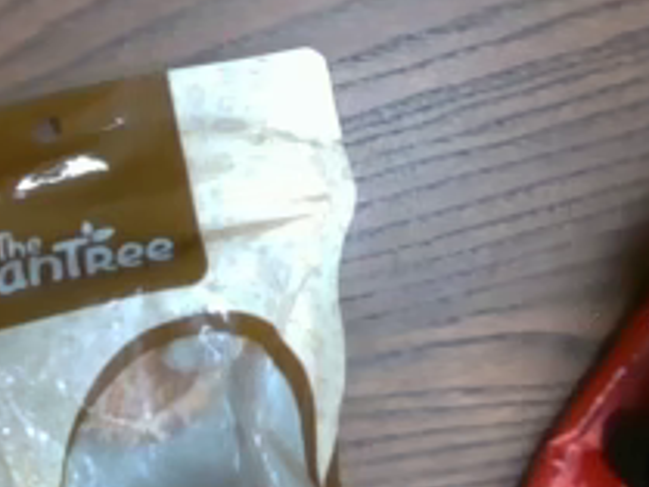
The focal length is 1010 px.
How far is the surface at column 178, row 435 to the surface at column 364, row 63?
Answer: Just about 11.9 cm.
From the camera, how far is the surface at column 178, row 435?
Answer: Approximately 26.4 cm.
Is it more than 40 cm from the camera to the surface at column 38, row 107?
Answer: no
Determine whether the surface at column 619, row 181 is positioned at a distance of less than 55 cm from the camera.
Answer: yes
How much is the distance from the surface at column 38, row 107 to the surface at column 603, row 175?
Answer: Somewhere around 16.7 cm.
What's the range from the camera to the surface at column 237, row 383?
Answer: About 26.6 cm from the camera.
